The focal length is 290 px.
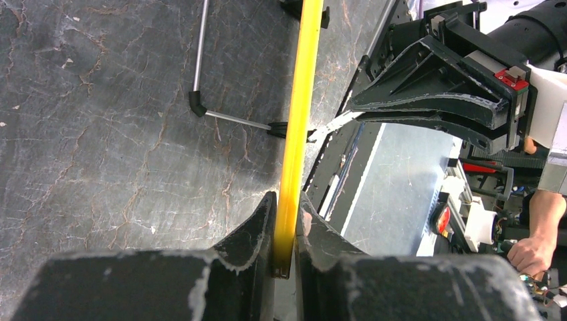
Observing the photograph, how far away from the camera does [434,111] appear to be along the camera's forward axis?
0.234m

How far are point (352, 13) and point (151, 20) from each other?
1.063 ft

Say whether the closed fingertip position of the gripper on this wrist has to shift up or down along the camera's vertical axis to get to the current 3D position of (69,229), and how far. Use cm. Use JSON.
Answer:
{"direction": "down", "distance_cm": 3.3}

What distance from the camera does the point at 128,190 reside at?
0.806 feet

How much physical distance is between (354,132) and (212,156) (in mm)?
267

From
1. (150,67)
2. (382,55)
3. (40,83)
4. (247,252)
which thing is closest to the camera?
(247,252)

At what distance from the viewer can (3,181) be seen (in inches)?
7.54

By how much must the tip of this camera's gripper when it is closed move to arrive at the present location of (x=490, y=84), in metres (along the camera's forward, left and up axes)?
(0.040, -0.135, 0.069)

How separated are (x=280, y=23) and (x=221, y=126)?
15.4 cm

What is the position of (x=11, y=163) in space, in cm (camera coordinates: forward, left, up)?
(19.3, 18.7, -0.1)

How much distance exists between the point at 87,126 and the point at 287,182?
0.670 feet

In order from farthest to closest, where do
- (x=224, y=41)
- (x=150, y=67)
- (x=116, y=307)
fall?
(x=224, y=41) → (x=150, y=67) → (x=116, y=307)

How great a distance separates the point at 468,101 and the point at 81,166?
28.7cm

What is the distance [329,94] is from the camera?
43.0 cm

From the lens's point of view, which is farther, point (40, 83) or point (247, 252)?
point (40, 83)

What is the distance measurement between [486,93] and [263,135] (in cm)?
22.5

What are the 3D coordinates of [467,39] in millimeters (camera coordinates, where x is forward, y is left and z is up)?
(208, -130, 89)

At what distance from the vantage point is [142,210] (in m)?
0.255

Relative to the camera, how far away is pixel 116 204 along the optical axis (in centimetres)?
24.0

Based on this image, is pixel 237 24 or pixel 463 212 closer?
pixel 237 24

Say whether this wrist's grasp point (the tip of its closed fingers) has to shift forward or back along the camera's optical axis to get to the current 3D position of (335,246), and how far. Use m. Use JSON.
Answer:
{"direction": "back", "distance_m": 0.067}

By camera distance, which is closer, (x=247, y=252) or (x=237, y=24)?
(x=247, y=252)

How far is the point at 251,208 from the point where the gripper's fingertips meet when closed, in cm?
20.0

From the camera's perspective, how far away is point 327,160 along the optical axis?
0.440m

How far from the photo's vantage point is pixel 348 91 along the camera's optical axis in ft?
1.529

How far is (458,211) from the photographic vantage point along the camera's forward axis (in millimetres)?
871

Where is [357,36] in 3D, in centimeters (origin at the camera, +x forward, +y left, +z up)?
(47.0, -11.2, 20.4)
